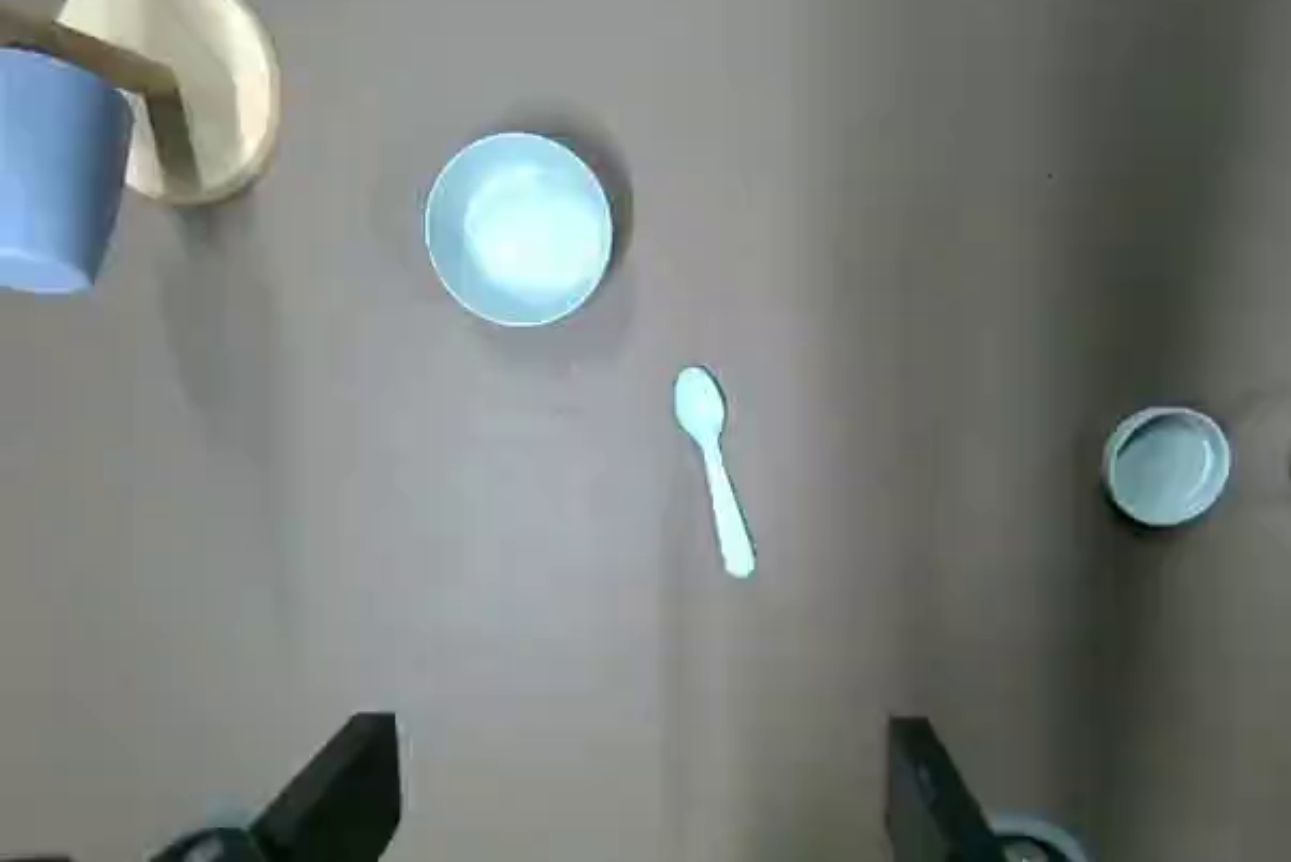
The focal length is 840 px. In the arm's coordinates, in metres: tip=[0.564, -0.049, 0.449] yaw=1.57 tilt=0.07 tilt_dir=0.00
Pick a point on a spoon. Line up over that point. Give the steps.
Spoon: pixel (699, 405)
Spot straight below the gripper: (690, 407)
Error right in the image ≈ 0.006 m
Error up in the image ≈ 0.002 m
Image right, in the arm's axes = (cos(yaw), sin(yaw)) = (cos(1.57), sin(1.57)) = (0.001, 1.000)
Image up, in the arm's axes = (-sin(yaw), cos(yaw)) = (-1.000, 0.001)
Move = error right × image right + error up × image up = 0.006 × (0.001, 1.000) + 0.002 × (-1.000, 0.001) = (-0.002, 0.006) m
Target = tip + move = (0.564, -0.049) + (-0.002, 0.006) = (0.562, -0.043) m
Distance to move = √((-0.002)² + 0.006²) = 0.006 m
Lined up to begin with (within 0.02 m)? 0.006 < 0.02, so yes
